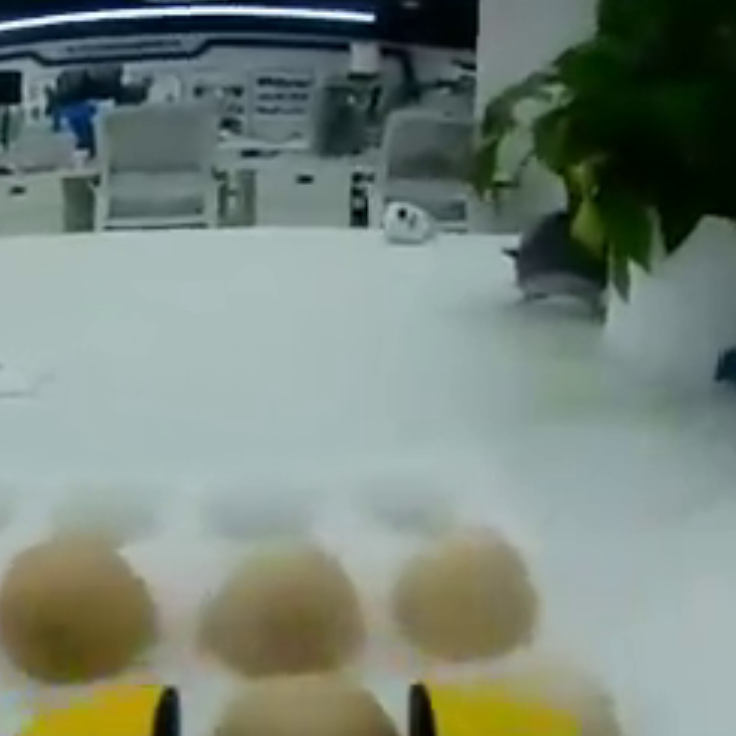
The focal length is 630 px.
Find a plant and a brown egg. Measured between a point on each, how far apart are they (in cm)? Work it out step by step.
Plant: pixel (713, 98), depth ~ 29.4 cm
Brown egg: pixel (282, 613), depth ~ 14.6 cm
Gap across the image ~ 34.9 cm
Depth gap = 29.4 - 14.6 = 14.8 cm
Distance = sqrt(gap across the image**2 + depth gap**2) = sqrt(34.9**2 + 14.8**2) = 37.9 cm
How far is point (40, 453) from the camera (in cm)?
29.9
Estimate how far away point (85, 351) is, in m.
0.435
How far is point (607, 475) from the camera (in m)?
0.292
